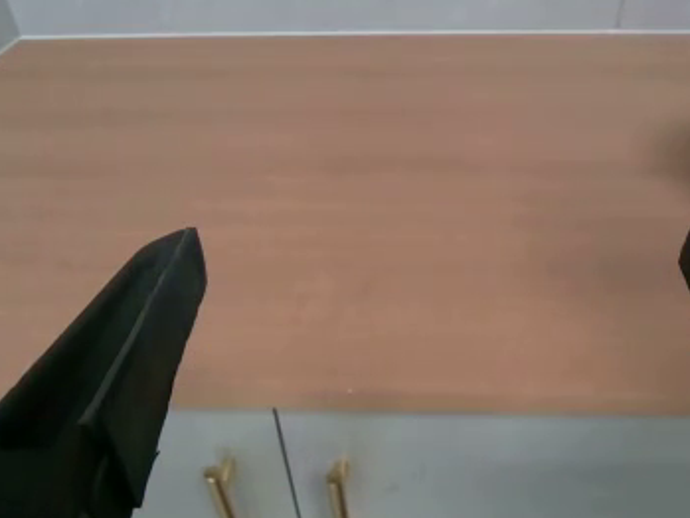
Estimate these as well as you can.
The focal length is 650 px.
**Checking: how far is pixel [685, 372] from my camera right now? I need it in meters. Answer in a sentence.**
The distance between the lens and pixel [685, 372] is 0.361 m.

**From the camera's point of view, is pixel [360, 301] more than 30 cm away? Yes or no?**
Yes.

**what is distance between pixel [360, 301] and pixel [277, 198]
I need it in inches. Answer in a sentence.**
Pixel [277, 198] lies at a distance from pixel [360, 301] of about 5.9 in.

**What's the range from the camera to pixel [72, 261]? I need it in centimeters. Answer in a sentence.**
From where the picture was taken, pixel [72, 261] is about 48.5 cm away.

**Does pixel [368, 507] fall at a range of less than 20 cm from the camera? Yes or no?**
No.

